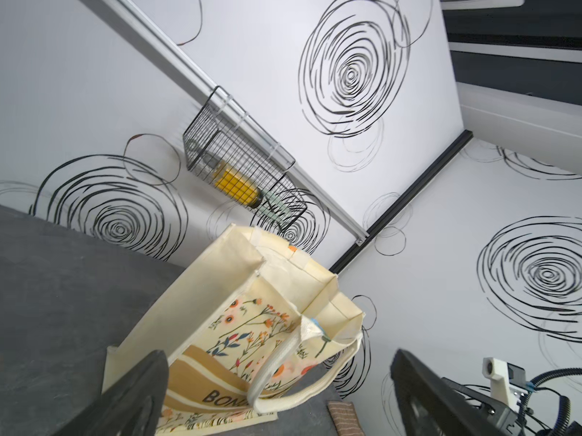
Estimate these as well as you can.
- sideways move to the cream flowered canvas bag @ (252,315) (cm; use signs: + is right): -3.4
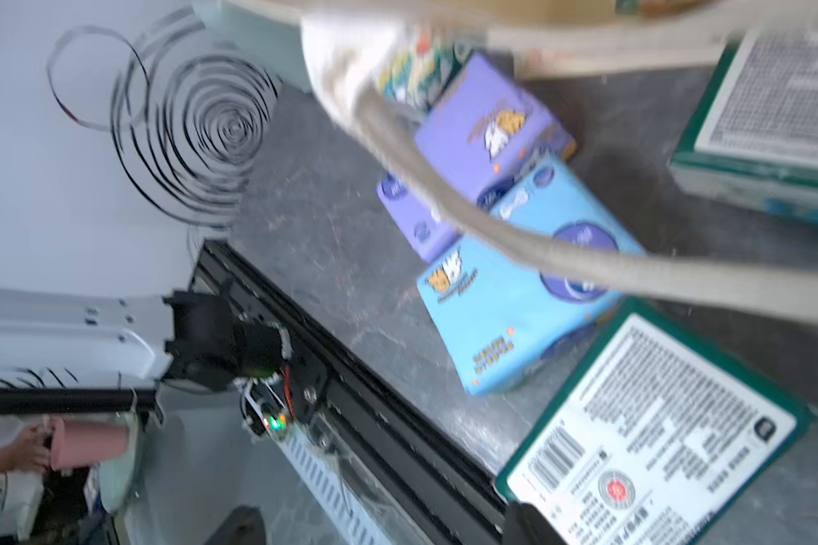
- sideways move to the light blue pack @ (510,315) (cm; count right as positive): 8.3
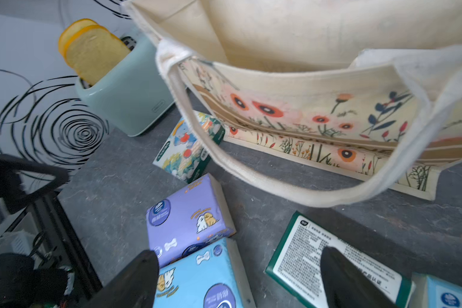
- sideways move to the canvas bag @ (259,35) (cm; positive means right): 2.6
